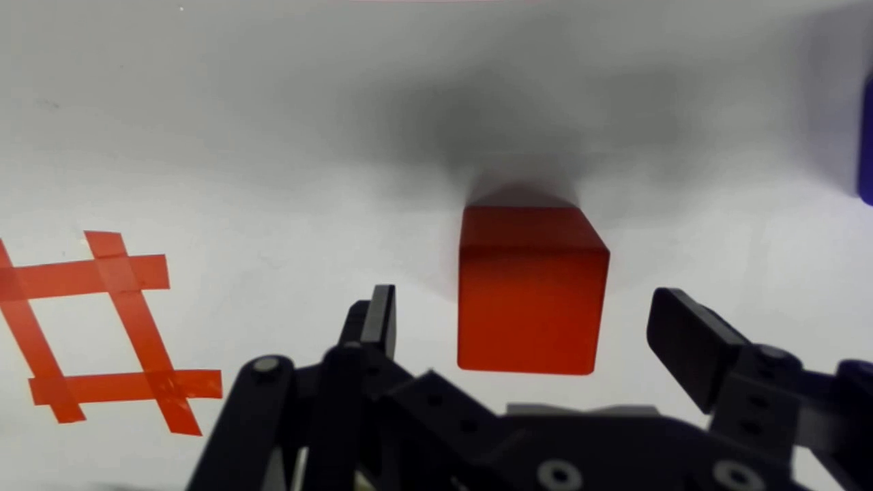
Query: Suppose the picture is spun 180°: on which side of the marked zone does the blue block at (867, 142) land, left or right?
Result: Left
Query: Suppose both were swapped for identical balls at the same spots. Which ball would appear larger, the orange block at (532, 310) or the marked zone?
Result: The orange block
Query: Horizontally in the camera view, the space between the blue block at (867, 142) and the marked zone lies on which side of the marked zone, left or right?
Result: Right
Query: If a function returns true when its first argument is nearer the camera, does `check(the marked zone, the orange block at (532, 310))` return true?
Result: No
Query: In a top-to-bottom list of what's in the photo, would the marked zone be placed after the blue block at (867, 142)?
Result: Yes
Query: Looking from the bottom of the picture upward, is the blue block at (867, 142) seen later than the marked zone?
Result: Yes
